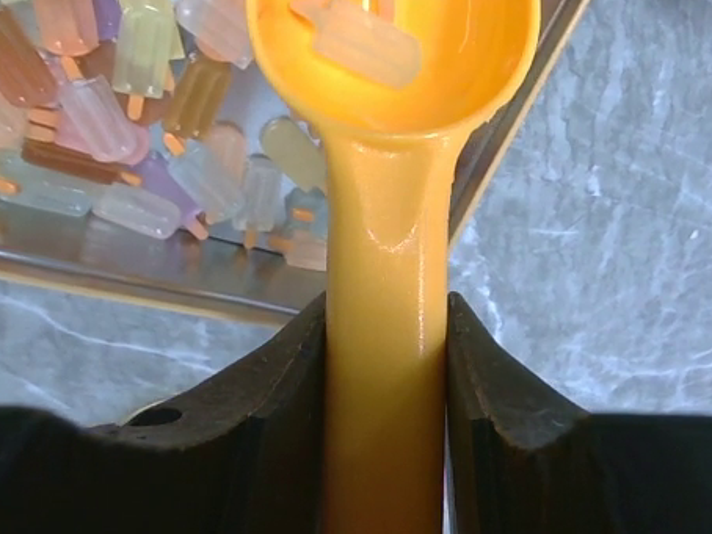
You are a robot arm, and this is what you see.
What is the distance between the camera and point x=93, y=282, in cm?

Depth: 19.0 centimeters.

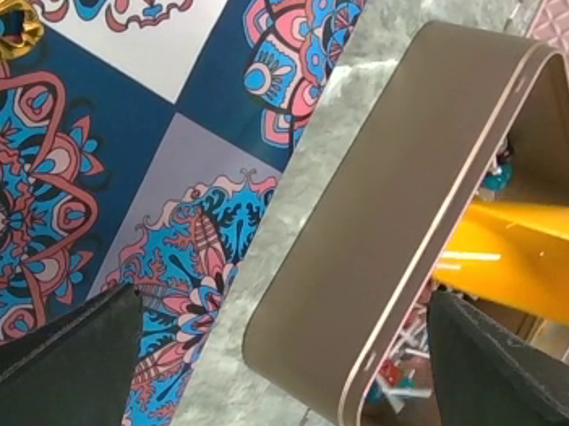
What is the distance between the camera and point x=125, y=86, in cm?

Depth: 18.2 centimeters.

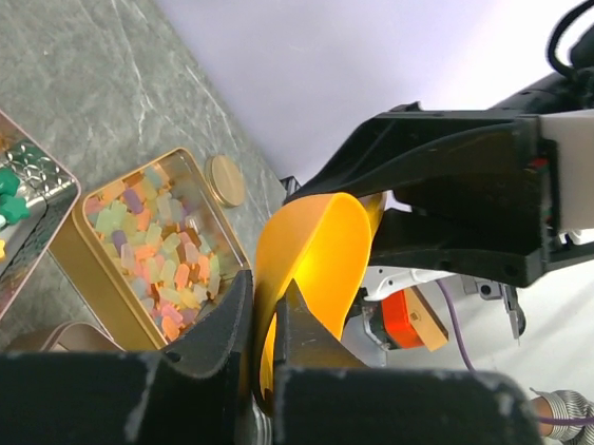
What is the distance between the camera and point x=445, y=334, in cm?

Depth: 105.1 centimeters.

